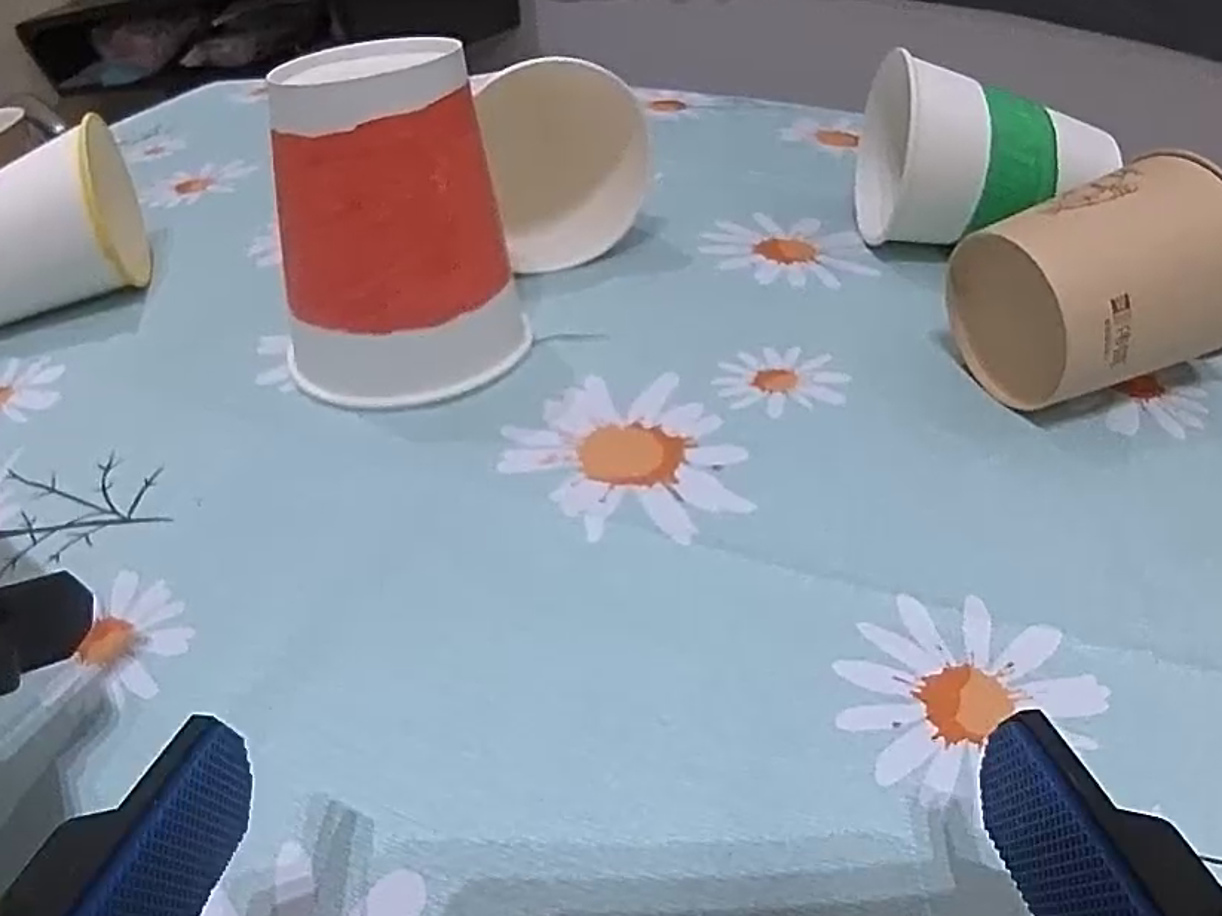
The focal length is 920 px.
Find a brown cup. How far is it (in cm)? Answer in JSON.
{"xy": [1138, 273], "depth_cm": 20.8}
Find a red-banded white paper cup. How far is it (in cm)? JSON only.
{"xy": [403, 300], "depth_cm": 23.2}
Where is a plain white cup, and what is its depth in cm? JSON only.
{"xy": [49, 233], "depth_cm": 27.7}
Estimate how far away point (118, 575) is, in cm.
19.5
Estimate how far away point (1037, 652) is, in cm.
16.9
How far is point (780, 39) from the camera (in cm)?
93.6
